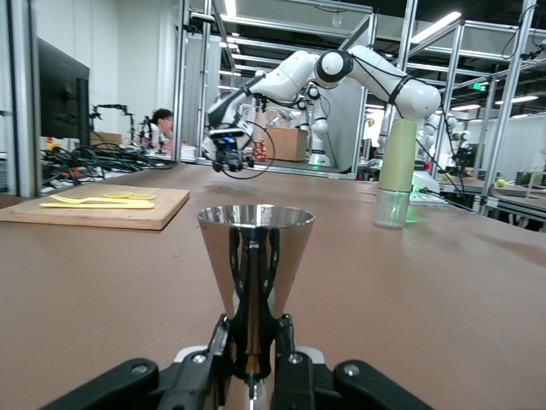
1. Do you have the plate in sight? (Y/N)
N.
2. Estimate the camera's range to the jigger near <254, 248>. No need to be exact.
~11 centimeters.
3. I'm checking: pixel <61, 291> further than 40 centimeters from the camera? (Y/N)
N.
